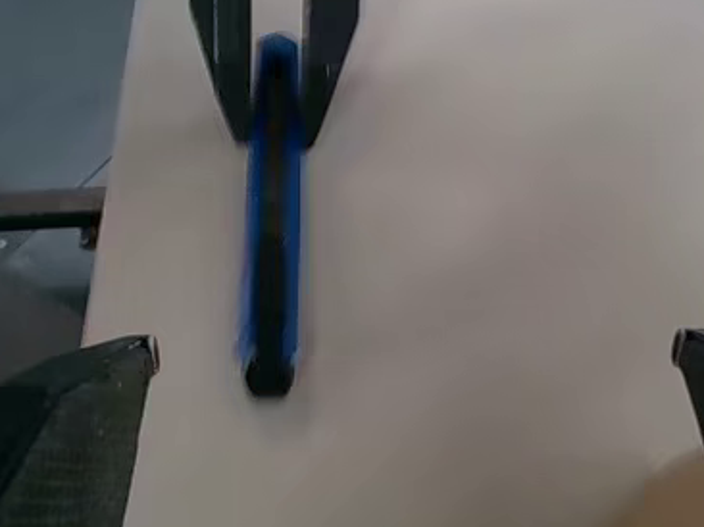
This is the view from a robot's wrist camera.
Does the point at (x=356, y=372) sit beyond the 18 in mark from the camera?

no

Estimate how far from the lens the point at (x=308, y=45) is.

8.5 in

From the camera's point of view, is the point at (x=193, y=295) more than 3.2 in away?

yes

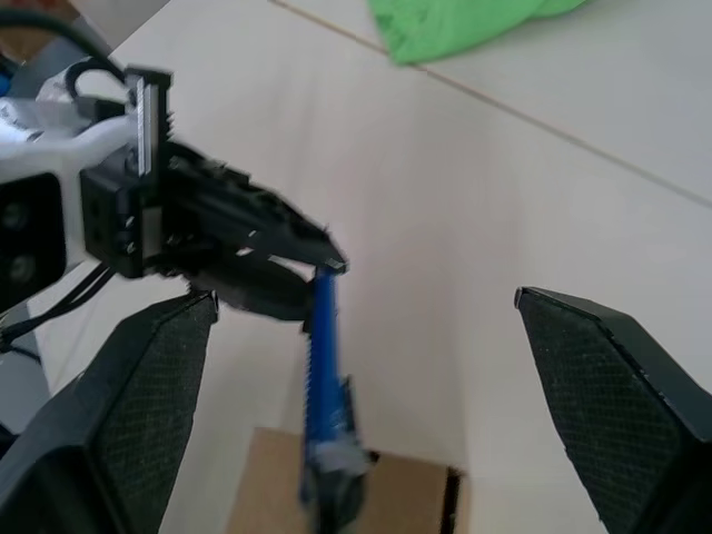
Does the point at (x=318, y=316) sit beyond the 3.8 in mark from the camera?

yes

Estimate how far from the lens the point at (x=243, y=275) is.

6.4 in

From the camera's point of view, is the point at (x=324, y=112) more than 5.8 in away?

yes

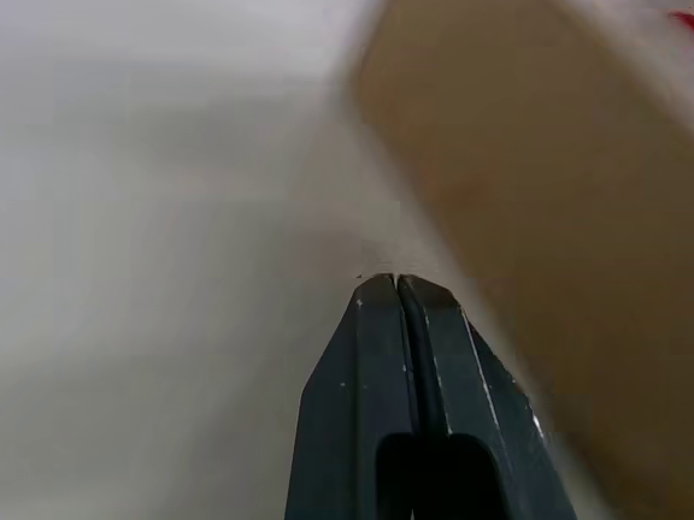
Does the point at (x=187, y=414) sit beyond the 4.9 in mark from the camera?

no

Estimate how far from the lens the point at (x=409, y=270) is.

4.4 in

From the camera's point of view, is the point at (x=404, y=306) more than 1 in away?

yes

